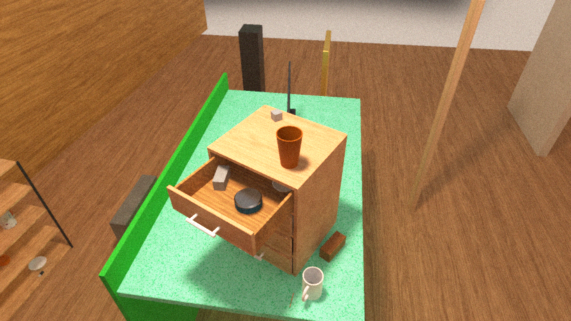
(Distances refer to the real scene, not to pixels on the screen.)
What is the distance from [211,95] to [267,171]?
114.5cm

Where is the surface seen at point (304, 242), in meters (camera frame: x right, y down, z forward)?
(0.064, 0.280, 1.218)

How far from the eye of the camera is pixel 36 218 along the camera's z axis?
2.181 meters

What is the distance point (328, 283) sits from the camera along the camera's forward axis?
4.139ft

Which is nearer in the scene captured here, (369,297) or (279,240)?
(279,240)

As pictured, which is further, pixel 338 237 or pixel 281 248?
pixel 338 237

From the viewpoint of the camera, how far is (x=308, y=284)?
1156 millimetres

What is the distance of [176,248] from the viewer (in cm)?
138.0

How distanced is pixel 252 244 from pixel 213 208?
22.3cm

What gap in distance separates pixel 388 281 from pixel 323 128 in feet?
4.857

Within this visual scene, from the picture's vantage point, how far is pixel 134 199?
2351mm

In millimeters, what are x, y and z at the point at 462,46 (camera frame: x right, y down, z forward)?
(946, -612, 1903)

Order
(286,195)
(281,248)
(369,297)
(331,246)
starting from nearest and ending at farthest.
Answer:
(286,195) → (281,248) → (331,246) → (369,297)

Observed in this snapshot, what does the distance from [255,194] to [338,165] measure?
0.321 meters

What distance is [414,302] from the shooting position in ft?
7.131

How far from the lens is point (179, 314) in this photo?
1843 mm

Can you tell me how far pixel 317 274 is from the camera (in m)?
1.219

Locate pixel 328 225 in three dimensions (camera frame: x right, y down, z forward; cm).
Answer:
(16.9, 25.4, 139.9)

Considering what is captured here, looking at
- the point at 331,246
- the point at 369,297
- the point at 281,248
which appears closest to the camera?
the point at 281,248

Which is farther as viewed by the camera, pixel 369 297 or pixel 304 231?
pixel 369 297

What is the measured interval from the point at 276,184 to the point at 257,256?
30.0 centimetres

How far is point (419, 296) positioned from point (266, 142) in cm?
164.0

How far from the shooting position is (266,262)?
4.360ft
